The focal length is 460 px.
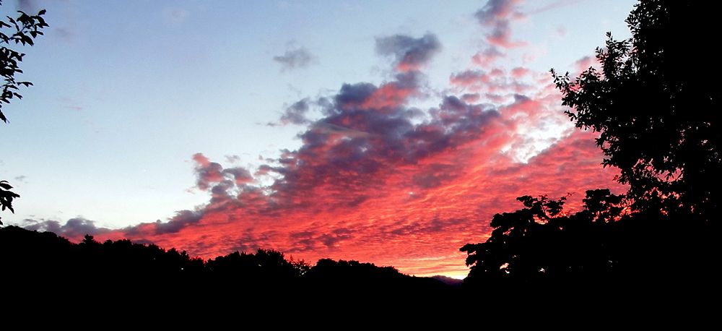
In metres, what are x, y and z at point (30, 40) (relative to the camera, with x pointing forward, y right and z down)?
(9.01, -6.44, -2.43)

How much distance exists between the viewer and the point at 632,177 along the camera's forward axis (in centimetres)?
2150

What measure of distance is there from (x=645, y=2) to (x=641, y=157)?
22.0 ft

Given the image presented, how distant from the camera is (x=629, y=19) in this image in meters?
20.8

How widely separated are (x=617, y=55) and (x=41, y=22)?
22.2 meters

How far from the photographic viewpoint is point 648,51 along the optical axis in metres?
20.0

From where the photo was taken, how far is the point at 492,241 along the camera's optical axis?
2008 centimetres

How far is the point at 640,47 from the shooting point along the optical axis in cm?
2056

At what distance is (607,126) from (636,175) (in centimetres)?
283

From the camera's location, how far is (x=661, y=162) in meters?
20.0

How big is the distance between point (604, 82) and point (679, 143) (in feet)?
13.2

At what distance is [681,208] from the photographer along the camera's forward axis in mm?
18297

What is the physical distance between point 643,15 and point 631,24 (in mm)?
645

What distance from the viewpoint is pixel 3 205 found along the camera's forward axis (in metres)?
8.17

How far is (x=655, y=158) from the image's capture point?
20031 millimetres

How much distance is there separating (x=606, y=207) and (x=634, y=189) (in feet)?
6.52

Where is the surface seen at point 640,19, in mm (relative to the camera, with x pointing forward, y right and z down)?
(20516, 12386, -6458)

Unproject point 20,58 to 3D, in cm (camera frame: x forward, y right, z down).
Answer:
(895, -659, -206)
